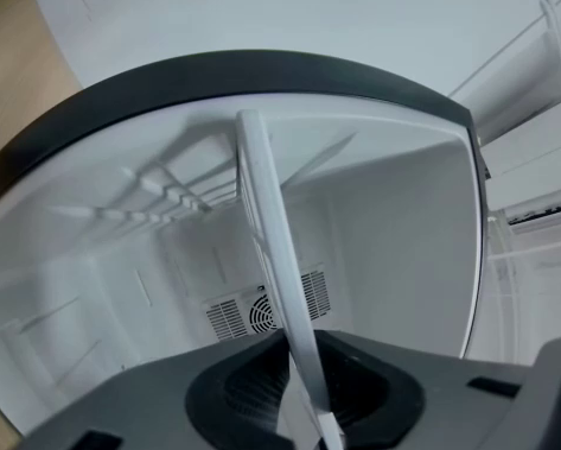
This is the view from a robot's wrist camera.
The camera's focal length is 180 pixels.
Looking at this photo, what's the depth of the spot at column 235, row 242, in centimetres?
I'd say 25.8 centimetres.
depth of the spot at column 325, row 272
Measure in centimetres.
Depth: 29.2 centimetres.
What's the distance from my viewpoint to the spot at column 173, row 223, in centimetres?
Its depth is about 23.3 centimetres.
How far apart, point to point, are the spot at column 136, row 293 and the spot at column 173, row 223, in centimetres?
I'd say 12.4 centimetres.
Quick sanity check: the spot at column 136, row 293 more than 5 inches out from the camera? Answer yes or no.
yes
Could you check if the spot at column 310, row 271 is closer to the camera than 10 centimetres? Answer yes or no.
no
